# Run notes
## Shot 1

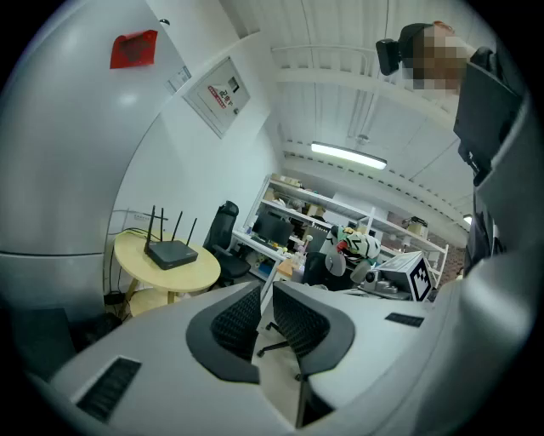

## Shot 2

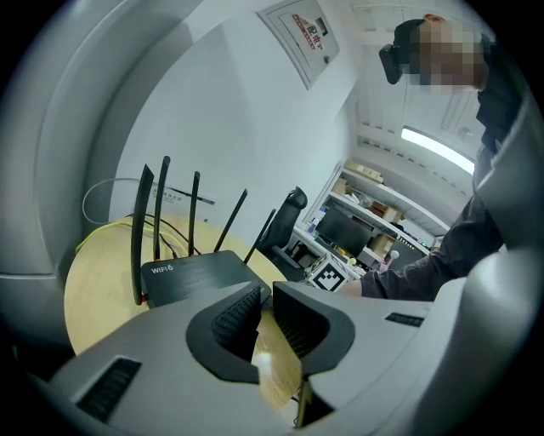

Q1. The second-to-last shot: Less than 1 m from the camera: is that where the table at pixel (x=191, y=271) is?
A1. yes

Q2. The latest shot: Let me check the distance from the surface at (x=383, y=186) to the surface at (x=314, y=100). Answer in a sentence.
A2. My estimate is 1.57 m.

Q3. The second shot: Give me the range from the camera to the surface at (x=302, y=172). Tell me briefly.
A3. About 0.92 m.

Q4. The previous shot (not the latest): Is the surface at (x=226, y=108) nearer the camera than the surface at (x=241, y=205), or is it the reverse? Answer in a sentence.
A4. The surface at (x=226, y=108) is closer to the camera.

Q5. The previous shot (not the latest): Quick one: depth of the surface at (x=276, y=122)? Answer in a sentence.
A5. Its depth is about 1.92 m.

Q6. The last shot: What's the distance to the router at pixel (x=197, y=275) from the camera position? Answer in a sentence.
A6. It's 0.22 m away.

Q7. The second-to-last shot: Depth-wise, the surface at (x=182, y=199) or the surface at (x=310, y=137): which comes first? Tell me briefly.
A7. The surface at (x=182, y=199), I think.

